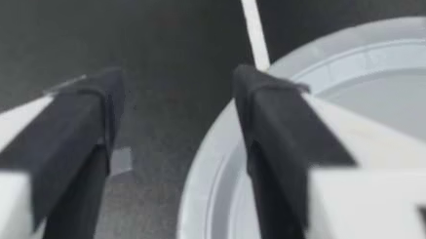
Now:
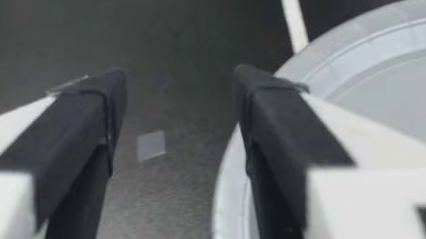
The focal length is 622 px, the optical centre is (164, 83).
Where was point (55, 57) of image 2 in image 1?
[24, 72]
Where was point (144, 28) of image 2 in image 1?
[113, 46]
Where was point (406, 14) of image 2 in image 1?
[362, 38]
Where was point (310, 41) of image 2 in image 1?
[271, 63]
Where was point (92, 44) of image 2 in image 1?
[61, 60]
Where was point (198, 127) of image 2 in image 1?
[164, 144]
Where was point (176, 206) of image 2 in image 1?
[142, 221]
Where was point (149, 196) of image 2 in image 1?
[116, 211]
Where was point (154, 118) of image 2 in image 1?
[121, 135]
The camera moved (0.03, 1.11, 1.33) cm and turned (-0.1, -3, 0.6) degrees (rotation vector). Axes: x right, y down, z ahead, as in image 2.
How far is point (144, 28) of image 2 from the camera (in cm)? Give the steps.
In image 1: (113, 46)
Lens distortion: small
Without the rotation = (113, 46) rotated by (0.1, 3, -0.6) degrees = (145, 45)
Parallax in y = 45 - 28 = 17 px
Pixels from centre = 45 - 83 = -38 px
Depth = (focal length * move down - pixels from centre * move ahead) / parallax = (622 * 1.11 - (-38) * 1.33) / 17 = (690.42 - (-50.54)) / 17 = 740.96 / 17 = 43.6 cm
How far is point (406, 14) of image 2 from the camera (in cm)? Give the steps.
In image 1: (362, 38)
Lens distortion: small
Without the rotation = (362, 38) rotated by (0.1, 3, -0.6) degrees = (398, 34)
Parallax in y = 34 - 14 = 20 px
Pixels from centre = 34 - 83 = -49 px
Depth = (focal length * move down - pixels from centre * move ahead) / parallax = (622 * 1.11 - (-49) * 1.33) / 20 = (690.42 - (-65.17)) / 20 = 755.59 / 20 = 37.8 cm
